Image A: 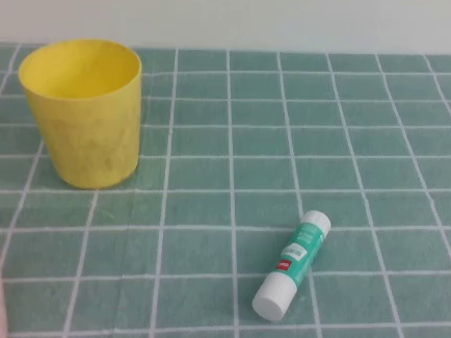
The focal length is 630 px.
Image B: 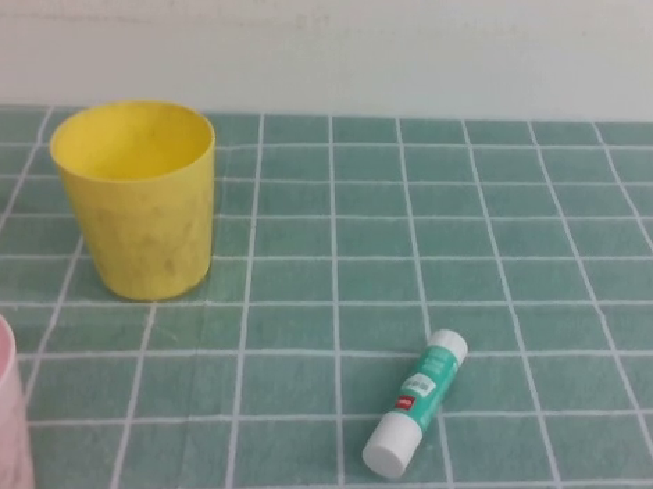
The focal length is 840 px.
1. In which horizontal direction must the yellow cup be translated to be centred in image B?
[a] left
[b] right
b
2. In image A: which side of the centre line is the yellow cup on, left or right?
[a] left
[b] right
a
